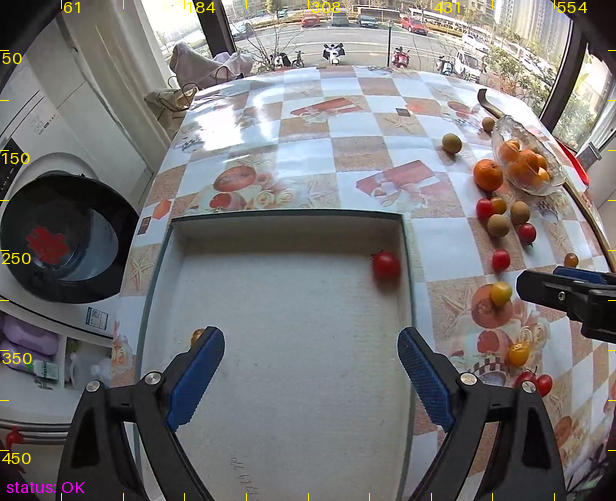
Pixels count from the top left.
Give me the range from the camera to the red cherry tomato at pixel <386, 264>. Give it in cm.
17.5 cm.
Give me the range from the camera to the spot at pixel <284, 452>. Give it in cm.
13.7 cm.
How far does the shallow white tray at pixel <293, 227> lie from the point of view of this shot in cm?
20.0 cm.
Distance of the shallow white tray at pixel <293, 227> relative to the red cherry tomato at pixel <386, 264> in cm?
8.3 cm.
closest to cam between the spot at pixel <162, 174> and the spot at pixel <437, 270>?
The spot at pixel <437, 270>.
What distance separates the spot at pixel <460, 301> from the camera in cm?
17.4 cm.
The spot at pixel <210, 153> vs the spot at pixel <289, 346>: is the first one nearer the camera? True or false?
False.
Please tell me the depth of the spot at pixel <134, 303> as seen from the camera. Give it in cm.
20.6 cm.
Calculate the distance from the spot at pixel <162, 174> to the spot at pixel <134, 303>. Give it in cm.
19.4 cm.
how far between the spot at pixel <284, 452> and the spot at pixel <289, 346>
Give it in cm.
8.8 cm.
